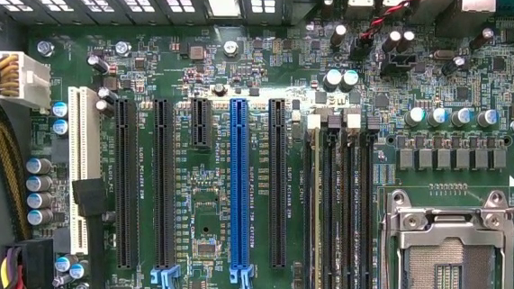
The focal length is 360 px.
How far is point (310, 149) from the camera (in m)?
0.194
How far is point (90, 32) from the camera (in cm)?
19.2
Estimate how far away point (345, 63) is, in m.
0.196
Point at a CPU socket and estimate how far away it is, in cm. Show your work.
Position in the image: (453, 261)
Edge pixels: (397, 278), (513, 275)
Apparent span = sqrt((513 - 397)**2 + (278 - 275)**2) = 116 px
Actual span ~ 6.8 cm
Depth = focal length * actual span / apparent span = 360 * 6.8 / 116 = 21.1 cm
